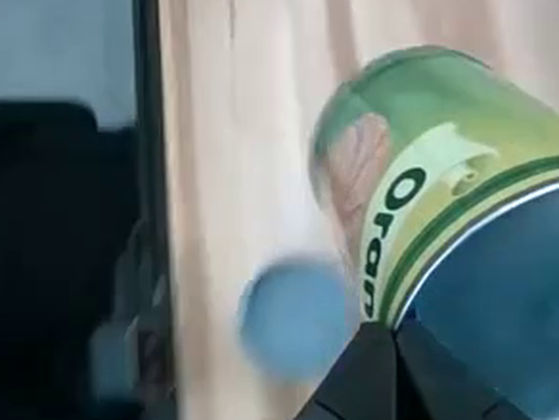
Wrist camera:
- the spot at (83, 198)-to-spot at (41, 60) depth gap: 100.1 centimeters
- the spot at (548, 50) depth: 38.0 centimeters
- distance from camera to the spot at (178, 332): 41.0 centimeters
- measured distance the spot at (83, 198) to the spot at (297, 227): 30.6 centimeters
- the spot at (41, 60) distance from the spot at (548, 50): 149.0 centimeters
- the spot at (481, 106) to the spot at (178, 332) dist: 31.5 centimeters
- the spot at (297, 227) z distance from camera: 40.4 centimeters
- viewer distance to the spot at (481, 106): 13.3 centimeters
